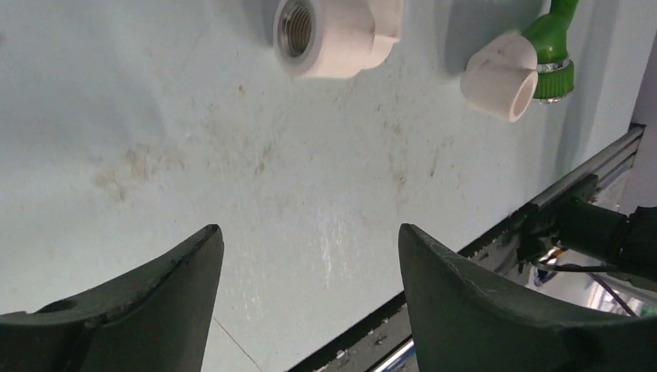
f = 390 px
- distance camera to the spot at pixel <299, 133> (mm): 204
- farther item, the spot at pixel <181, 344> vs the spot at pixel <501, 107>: spot at pixel <501, 107>
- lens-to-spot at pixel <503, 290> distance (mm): 86
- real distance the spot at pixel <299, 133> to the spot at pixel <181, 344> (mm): 125
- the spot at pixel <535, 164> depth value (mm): 426
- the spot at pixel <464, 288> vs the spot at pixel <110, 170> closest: spot at pixel <464, 288>
